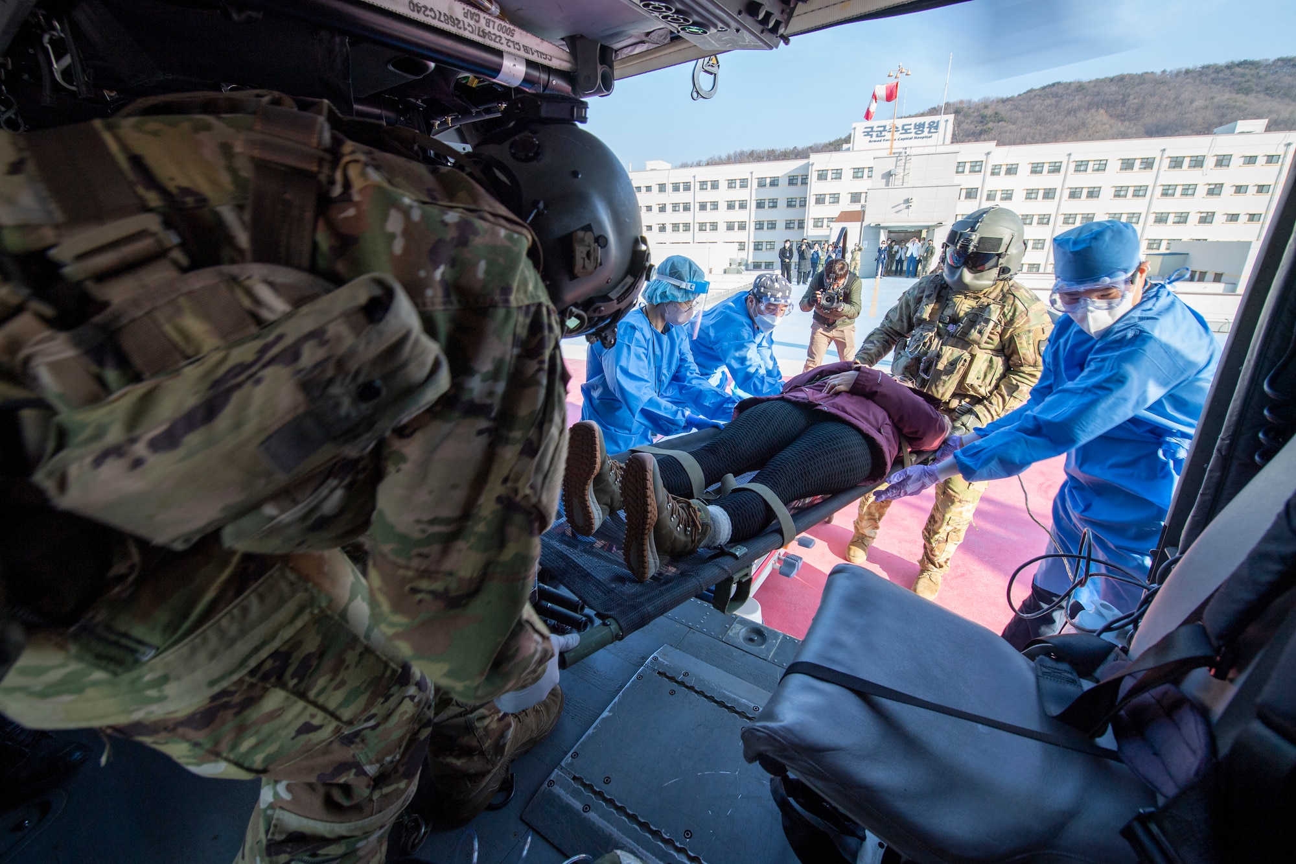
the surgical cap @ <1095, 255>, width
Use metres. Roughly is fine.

0.17 m, roughly.

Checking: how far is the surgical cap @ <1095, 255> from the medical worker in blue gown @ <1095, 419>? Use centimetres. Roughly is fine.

About 44 cm apart.

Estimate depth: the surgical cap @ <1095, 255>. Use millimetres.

Its depth is about 1619 mm.

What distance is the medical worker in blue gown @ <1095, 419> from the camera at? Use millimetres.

1554 mm from the camera.

